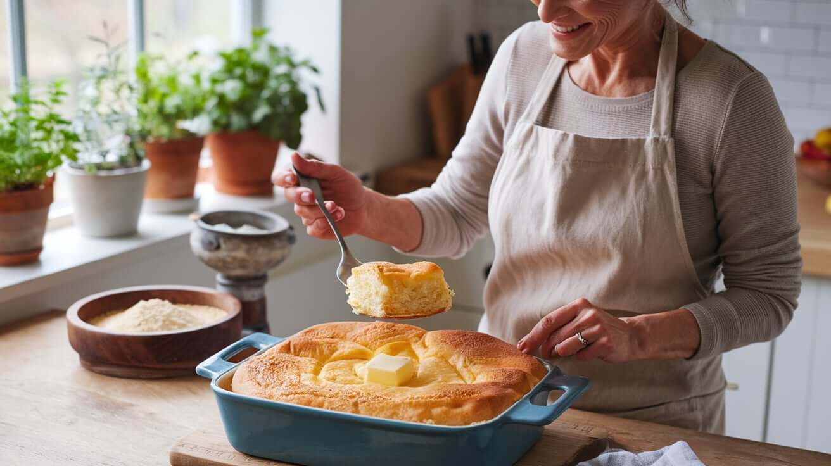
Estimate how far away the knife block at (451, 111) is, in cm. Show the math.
Opposite edges: (470, 68), (435, 153)
Actual size ~ 32.2 cm
Apparent size = sqrt((470 - 435)**2 + (153 - 68)**2) = 92 px
Focal length ~ 920 px
Distance from the camera = focal length * actual size / apparent size = 920 * 32.2 / 92 = 322.0 cm
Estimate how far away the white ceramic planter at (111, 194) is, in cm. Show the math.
Opposite edges: (62, 170), (148, 170)
Actual size ~ 19.2 cm
Apparent size = 148 - 62 = 86 px
Distance from the camera = focal length * actual size / apparent size = 920 * 19.2 / 86 = 205.4 cm
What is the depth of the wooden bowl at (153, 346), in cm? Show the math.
Opposite edges: (67, 334), (242, 327)
Actual size ~ 28.9 cm
Apparent size = sqrt((242 - 67)**2 + (334 - 327)**2) = 175 px
Distance from the camera = focal length * actual size / apparent size = 920 * 28.9 / 175 = 151.9 cm
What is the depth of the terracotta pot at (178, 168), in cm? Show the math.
Opposite edges: (174, 138), (174, 199)
Actual size ~ 15.4 cm
Apparent size = 199 - 138 = 61 px
Distance from the camera = focal length * actual size / apparent size = 920 * 15.4 / 61 = 232.3 cm
